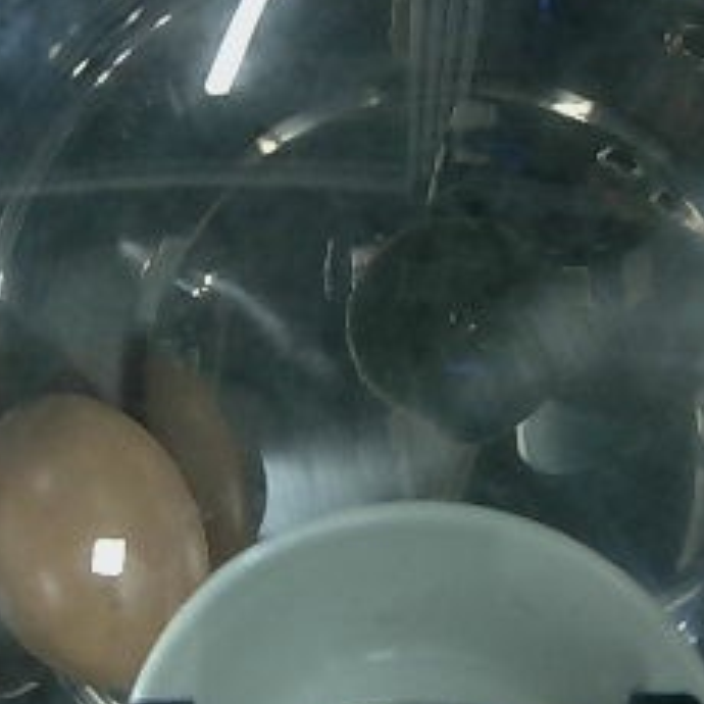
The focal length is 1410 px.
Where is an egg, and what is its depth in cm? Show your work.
Location: (87, 528)
Edge pixels: (11, 628), (146, 431)
Size in pixels = √((146 - 11)² + (628 - 431)²) = 239 px
Actual size ≈ 4.4 cm
Depth = focal length · actual size / size in pixels = 1410 · 4.4 / 239 = 26.0 cm
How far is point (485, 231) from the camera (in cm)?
27.9
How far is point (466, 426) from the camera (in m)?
0.287
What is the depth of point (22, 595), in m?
0.254
